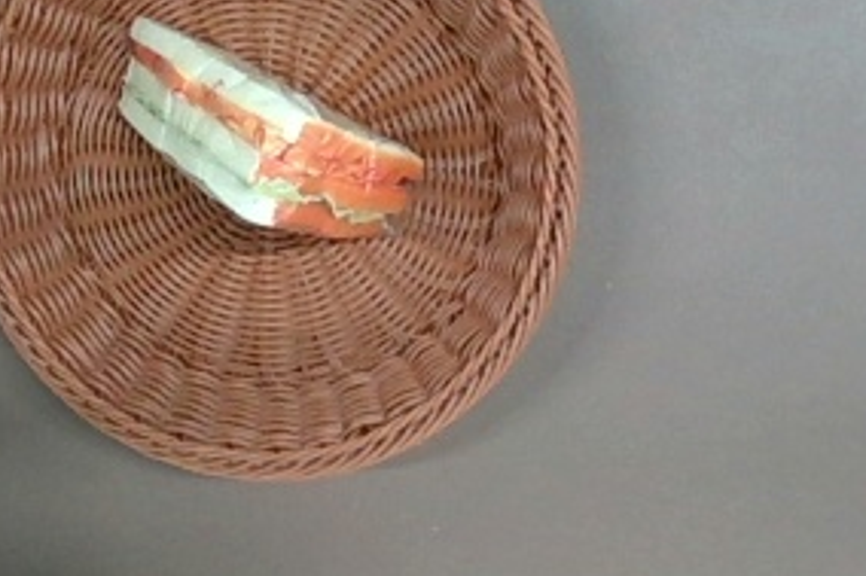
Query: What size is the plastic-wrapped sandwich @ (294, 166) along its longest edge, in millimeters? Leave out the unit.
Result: 145
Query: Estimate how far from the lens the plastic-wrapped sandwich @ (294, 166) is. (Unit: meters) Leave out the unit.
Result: 0.48
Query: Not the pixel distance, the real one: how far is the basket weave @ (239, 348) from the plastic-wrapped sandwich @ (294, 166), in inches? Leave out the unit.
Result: 6
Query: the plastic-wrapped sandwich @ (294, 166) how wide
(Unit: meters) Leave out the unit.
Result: 0.05
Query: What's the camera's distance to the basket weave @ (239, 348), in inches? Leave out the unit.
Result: 24
